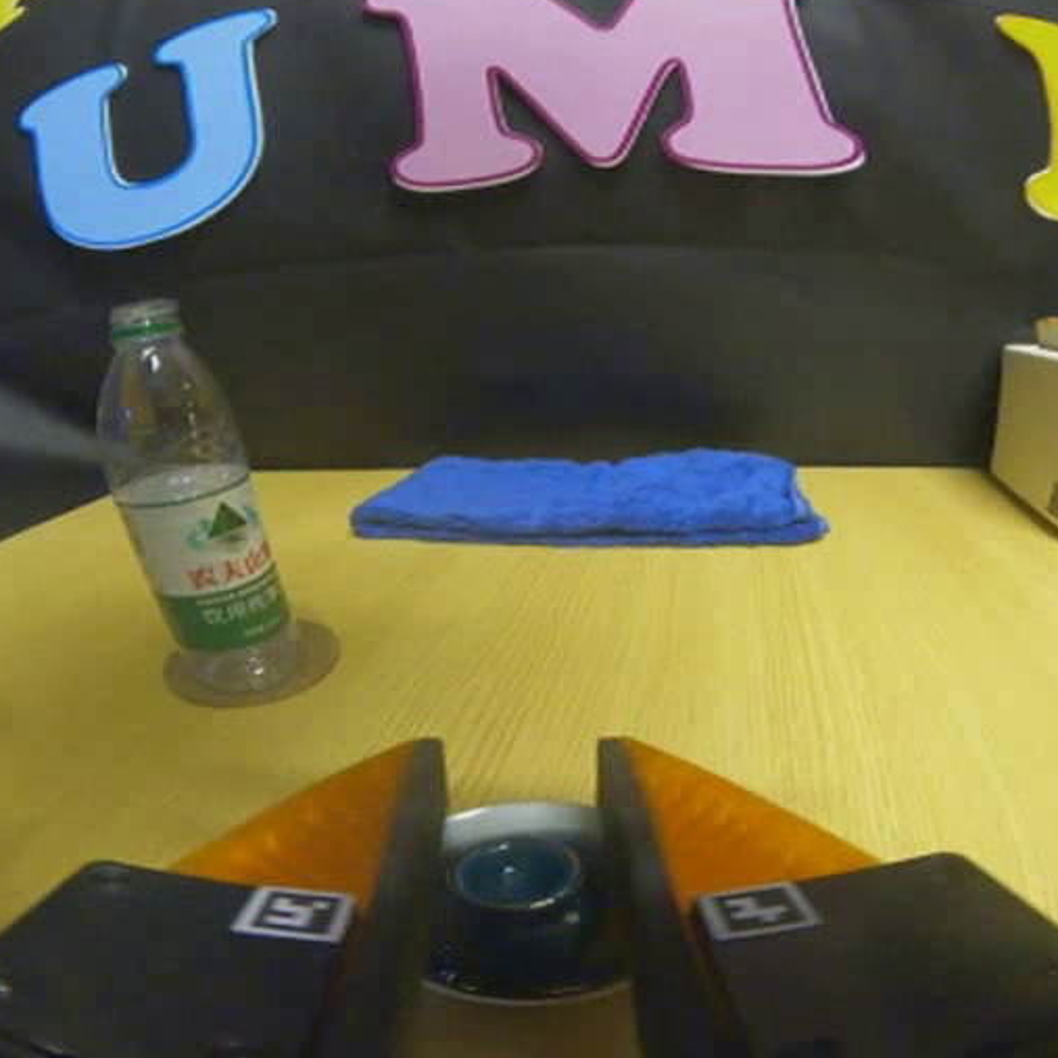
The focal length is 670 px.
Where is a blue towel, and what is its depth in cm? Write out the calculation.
Pixel: (693, 497)
Opposite edges: (376, 496), (802, 496)
Size in the image = 802 − 376 = 426 px
Actual size ≈ 35.1 cm
Depth = focal length × actual size / size in the image = 670 × 35.1 / 426 = 55.2 cm
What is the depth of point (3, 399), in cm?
67.5
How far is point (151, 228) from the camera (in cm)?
55.5
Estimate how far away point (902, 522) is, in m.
0.461
